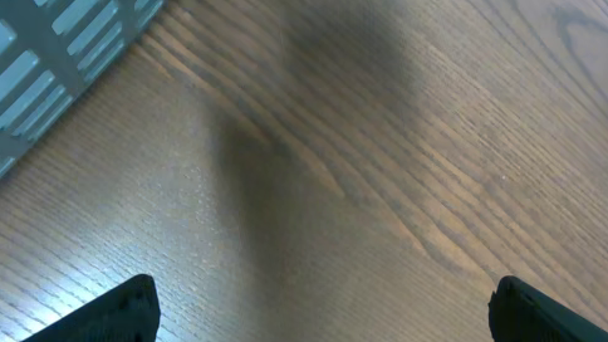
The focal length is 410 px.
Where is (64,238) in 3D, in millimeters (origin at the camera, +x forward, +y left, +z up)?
(235, 133, -37)

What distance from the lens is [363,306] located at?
10.84 inches

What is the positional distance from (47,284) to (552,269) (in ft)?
1.151

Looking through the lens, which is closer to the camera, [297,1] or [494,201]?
[297,1]

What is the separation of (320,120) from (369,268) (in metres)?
0.107

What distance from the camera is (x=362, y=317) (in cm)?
27.4

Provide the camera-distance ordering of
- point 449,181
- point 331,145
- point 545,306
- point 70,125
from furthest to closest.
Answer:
1. point 449,181
2. point 331,145
3. point 70,125
4. point 545,306

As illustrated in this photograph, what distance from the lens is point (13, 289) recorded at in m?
0.226

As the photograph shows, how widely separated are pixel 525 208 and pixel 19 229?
1.132ft

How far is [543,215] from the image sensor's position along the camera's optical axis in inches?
12.74

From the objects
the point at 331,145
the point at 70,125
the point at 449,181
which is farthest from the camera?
the point at 449,181

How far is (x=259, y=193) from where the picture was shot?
266 millimetres

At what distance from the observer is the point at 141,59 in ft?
0.839

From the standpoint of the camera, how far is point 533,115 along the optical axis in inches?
13.11

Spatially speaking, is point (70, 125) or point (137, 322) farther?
point (70, 125)

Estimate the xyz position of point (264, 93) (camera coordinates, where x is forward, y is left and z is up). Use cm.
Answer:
(27.4, 2.6, 5.2)

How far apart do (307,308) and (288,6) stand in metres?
0.206

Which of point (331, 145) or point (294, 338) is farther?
point (331, 145)

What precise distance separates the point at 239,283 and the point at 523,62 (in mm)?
291

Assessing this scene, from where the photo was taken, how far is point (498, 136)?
32.0cm

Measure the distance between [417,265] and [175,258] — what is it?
0.163m

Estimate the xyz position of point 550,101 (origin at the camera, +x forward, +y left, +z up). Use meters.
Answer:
(0.340, -0.214, 0.060)

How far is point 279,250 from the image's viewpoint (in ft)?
0.869
